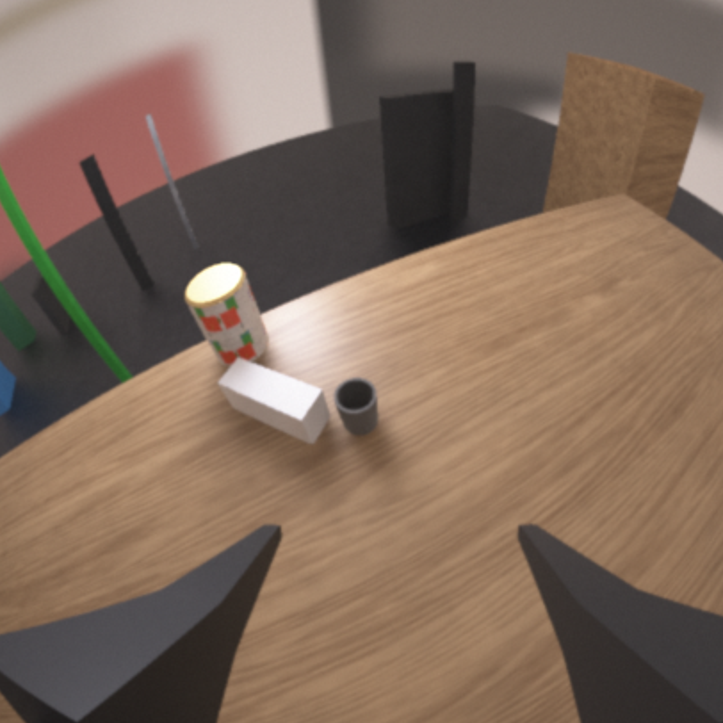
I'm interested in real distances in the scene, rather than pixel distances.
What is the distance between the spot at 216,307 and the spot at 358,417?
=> 192 mm
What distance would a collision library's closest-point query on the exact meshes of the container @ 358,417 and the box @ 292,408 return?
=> 12 mm
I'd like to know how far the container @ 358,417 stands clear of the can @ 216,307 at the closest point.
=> 140 mm
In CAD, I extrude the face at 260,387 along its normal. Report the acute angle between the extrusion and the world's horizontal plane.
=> 90 deg
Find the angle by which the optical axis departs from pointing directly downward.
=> 41 deg
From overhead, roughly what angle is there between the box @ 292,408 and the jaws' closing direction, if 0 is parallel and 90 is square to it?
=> 24 deg
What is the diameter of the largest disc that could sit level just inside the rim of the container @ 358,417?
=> 35 mm
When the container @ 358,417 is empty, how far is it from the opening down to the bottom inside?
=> 40 mm
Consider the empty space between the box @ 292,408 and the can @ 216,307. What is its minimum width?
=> 29 mm
